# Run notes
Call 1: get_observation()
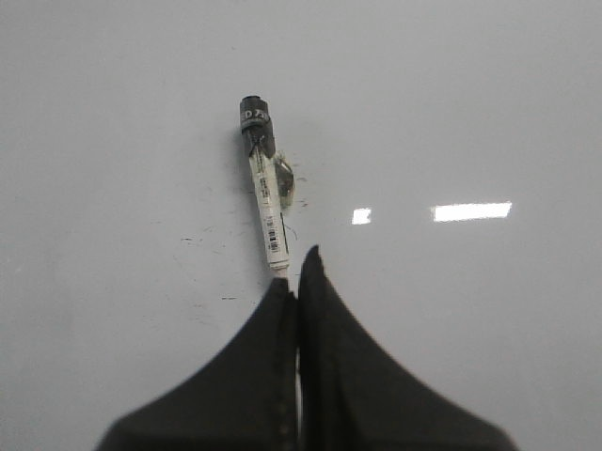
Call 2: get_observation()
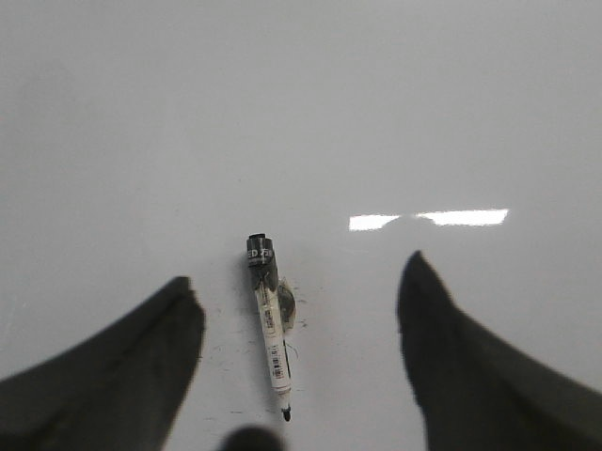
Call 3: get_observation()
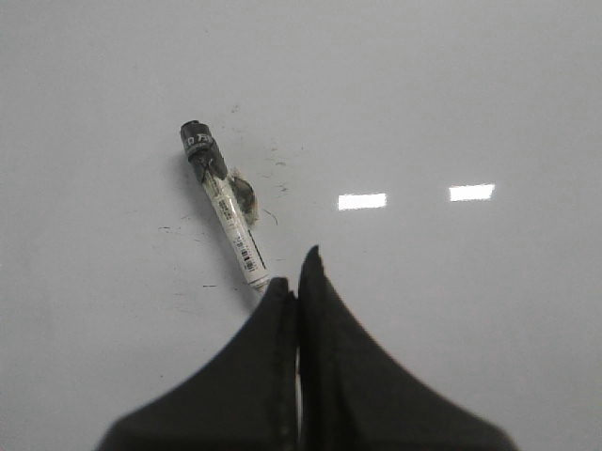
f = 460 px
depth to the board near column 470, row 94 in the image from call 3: 32.9 cm.
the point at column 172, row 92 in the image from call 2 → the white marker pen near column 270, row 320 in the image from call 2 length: 20.6 cm.
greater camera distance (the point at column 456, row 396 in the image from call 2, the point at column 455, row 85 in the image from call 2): The point at column 455, row 85 in the image from call 2.
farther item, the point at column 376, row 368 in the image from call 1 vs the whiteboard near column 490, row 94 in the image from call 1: The whiteboard near column 490, row 94 in the image from call 1.
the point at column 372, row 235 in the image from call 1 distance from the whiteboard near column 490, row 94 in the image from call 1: 13.3 cm.
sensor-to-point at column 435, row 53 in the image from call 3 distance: 33.3 cm.
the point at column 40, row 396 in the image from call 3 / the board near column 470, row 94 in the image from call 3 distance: 36.2 cm.
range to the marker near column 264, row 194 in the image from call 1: 30.4 cm.
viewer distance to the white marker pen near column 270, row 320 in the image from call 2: 34.1 cm.
